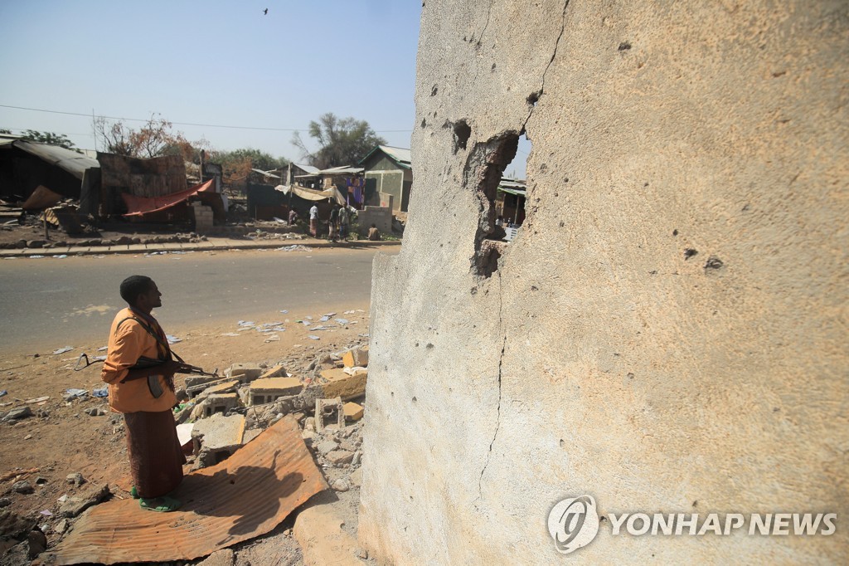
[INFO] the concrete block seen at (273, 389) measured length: 0.49 m
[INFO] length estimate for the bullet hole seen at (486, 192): 0.57 m
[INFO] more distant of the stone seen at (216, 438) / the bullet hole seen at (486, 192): The stone
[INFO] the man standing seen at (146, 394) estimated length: 1.47 m
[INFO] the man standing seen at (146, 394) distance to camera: 3.24 m
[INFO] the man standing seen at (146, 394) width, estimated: 0.41 m
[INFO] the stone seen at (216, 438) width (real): 0.35 m
